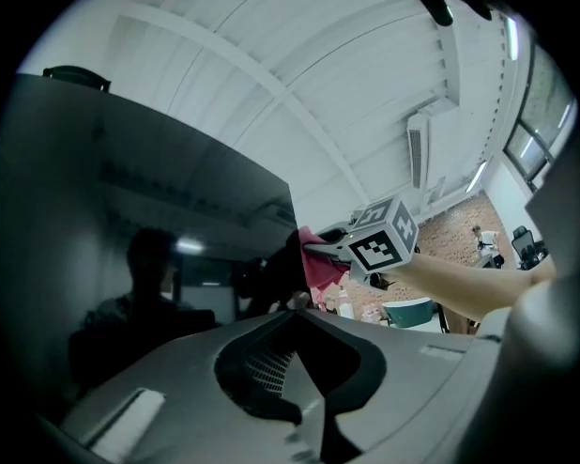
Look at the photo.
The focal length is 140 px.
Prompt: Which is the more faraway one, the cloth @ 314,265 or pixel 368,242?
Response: the cloth @ 314,265

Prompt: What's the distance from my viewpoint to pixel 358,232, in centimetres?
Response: approximately 17 cm

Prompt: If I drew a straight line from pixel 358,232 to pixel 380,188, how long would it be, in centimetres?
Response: approximately 272 cm

